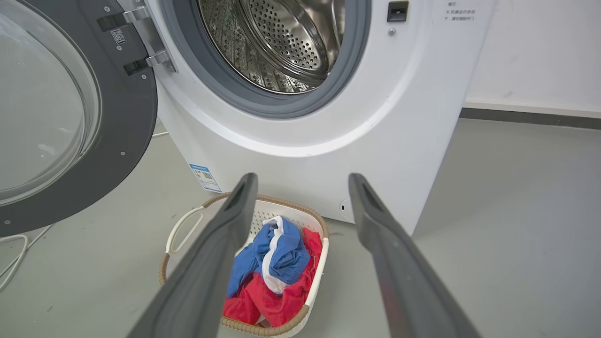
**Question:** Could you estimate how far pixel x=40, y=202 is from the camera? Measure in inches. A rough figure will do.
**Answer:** 15 inches

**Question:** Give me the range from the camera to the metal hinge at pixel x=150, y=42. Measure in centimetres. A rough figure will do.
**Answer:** 41 centimetres

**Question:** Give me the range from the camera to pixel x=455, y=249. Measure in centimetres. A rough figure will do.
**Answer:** 53 centimetres

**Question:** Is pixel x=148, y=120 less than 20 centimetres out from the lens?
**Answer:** no

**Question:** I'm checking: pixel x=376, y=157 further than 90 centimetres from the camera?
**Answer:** no

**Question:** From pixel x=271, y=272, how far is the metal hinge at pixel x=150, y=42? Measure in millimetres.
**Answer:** 459 millimetres

